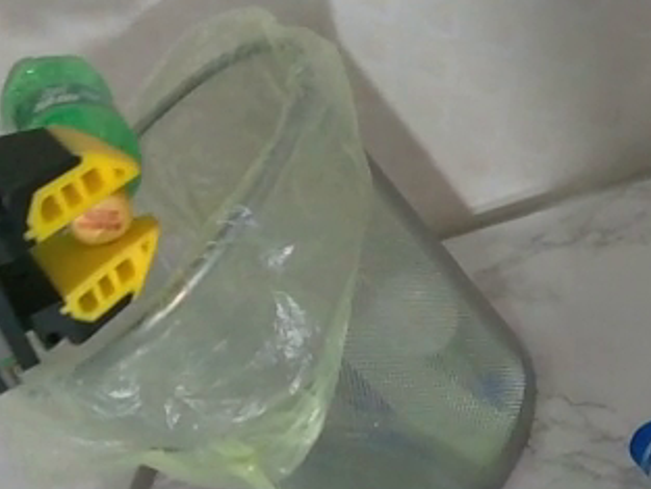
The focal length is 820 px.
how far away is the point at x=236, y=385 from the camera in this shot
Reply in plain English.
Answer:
The point at x=236, y=385 lies at roughly 40.9 centimetres from the camera.
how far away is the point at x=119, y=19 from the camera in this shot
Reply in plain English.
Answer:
The point at x=119, y=19 lies at roughly 70.3 centimetres from the camera.
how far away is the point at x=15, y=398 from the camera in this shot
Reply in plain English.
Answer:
The point at x=15, y=398 lies at roughly 41.6 centimetres from the camera.
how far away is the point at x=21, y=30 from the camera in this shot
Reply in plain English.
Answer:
The point at x=21, y=30 lies at roughly 74.6 centimetres from the camera.
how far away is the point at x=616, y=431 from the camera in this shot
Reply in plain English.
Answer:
The point at x=616, y=431 lies at roughly 50.8 centimetres from the camera.
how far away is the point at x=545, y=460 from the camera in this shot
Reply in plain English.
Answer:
The point at x=545, y=460 lies at roughly 53.1 centimetres from the camera.
